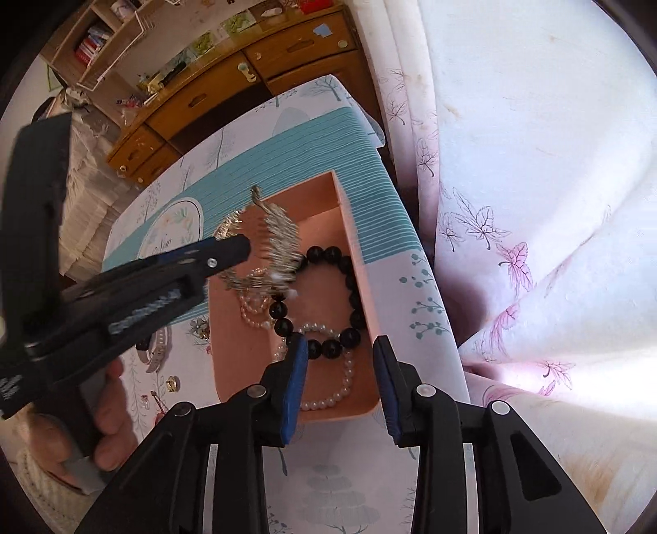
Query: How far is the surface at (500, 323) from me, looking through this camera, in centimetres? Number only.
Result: 25.1
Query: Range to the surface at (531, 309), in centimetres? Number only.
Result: 16.6
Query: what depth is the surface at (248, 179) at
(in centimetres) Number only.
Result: 29.5
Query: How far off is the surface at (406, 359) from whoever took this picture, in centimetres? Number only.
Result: 17.8
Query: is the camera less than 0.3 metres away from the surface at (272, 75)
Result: No.
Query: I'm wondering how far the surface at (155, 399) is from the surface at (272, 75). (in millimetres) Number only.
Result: 948
